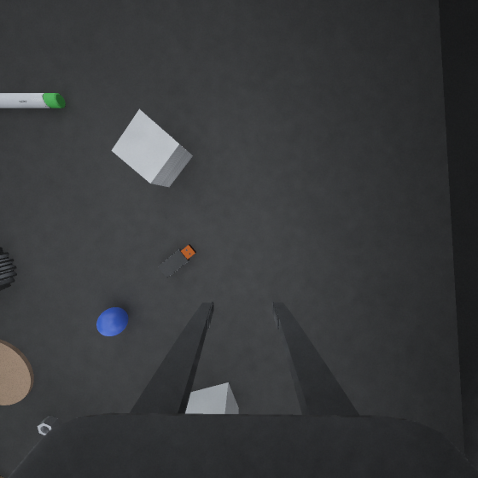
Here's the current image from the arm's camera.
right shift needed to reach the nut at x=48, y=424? No.
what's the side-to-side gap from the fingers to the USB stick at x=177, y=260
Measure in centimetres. Left 7.2 cm.
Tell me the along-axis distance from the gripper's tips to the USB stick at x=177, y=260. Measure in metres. About 0.082 m.
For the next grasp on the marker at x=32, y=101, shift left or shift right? Left.
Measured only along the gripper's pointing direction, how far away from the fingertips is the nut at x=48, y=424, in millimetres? About 81 mm.
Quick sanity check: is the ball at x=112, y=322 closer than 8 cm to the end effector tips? No.
